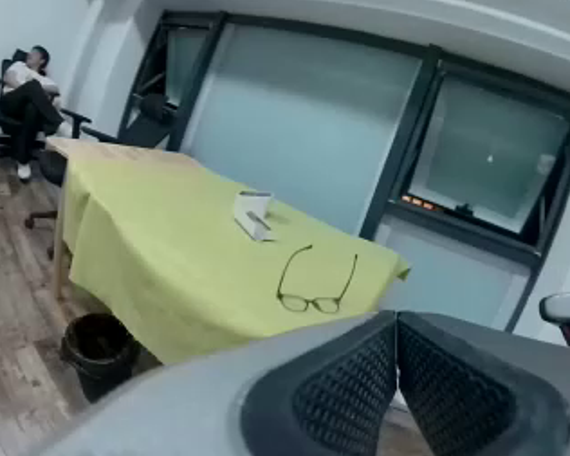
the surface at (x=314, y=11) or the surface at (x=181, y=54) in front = the surface at (x=314, y=11)
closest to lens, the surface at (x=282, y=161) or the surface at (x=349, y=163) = the surface at (x=349, y=163)
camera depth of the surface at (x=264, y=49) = 6 feet
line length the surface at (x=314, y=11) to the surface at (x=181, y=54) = 5 feet
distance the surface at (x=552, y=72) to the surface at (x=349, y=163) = 4 feet
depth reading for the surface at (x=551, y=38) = 2 feet
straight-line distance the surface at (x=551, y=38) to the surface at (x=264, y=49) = 6 feet
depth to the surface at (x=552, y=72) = 2 feet
